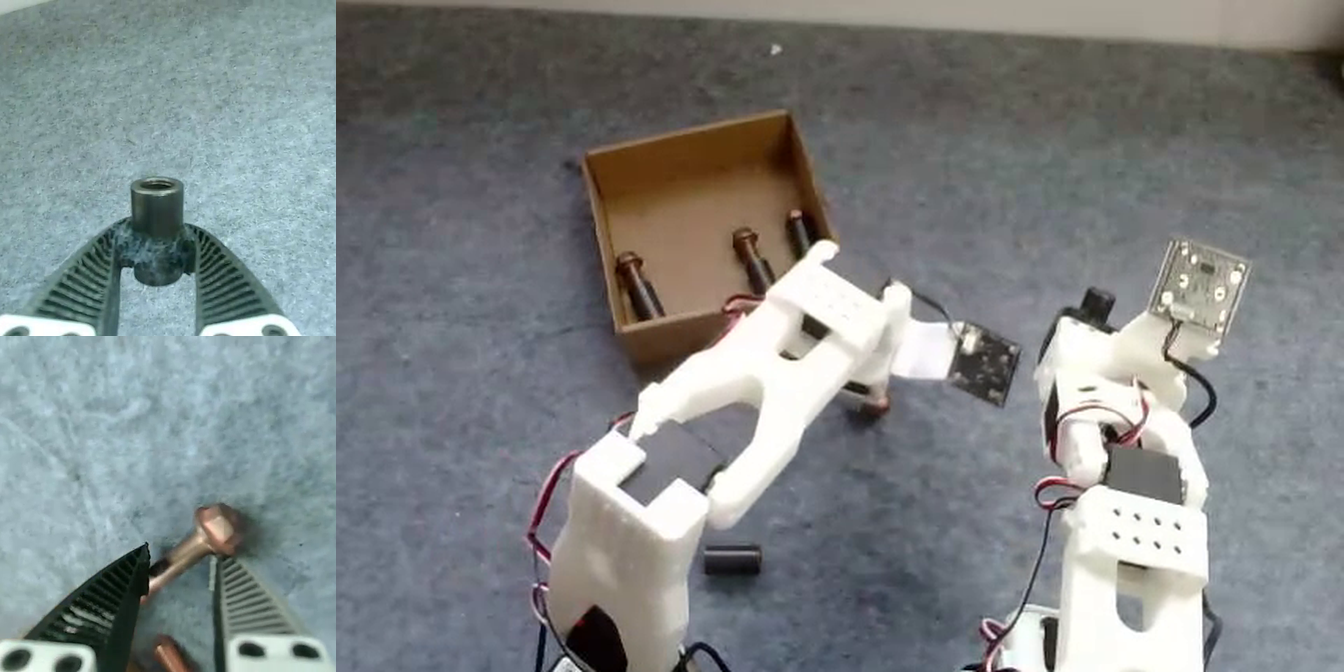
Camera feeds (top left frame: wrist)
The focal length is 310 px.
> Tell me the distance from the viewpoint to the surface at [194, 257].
Maybe 10.6 cm.
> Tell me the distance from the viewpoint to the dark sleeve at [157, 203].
Maybe 9.7 cm.
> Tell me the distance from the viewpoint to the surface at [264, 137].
Maybe 23.9 cm.
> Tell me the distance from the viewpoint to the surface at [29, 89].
Maybe 30.0 cm.
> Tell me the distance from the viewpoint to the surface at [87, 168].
Maybe 25.0 cm.
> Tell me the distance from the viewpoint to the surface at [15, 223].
Maybe 23.7 cm.
